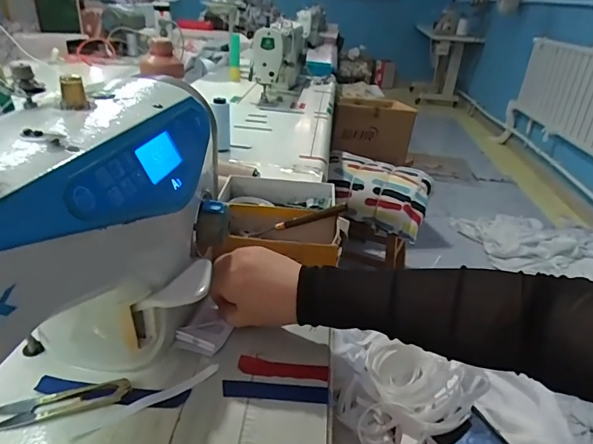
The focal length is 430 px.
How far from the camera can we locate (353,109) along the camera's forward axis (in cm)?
185.0

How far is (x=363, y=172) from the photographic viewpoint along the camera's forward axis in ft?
5.364

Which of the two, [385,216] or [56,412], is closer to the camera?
[56,412]

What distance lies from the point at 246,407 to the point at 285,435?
0.039 meters

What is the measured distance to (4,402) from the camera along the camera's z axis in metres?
0.344

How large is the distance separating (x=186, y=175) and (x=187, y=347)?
0.533ft

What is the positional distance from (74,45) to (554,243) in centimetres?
242.1

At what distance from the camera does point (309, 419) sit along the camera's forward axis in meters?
0.349

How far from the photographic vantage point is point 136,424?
33.6cm

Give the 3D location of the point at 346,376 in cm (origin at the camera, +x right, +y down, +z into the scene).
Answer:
(7.2, 22.5, 62.8)

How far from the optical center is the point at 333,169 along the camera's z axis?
1662 millimetres

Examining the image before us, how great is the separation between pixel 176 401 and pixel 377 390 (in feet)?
1.235

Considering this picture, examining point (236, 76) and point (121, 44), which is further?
point (121, 44)

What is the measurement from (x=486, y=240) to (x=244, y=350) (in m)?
2.110

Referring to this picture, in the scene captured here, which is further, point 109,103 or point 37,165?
point 109,103

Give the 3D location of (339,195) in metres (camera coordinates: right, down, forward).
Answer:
(0.160, -0.098, 1.607)

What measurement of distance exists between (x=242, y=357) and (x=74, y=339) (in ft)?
0.507

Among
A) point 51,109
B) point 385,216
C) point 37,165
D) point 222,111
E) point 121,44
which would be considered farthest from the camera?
point 121,44

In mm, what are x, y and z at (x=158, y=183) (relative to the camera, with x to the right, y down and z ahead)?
(-97, -27, 302)

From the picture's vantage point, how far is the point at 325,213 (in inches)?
21.20

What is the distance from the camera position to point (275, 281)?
38.4cm

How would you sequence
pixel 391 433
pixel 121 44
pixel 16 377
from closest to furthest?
1. pixel 16 377
2. pixel 391 433
3. pixel 121 44

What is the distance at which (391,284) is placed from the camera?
0.399 metres
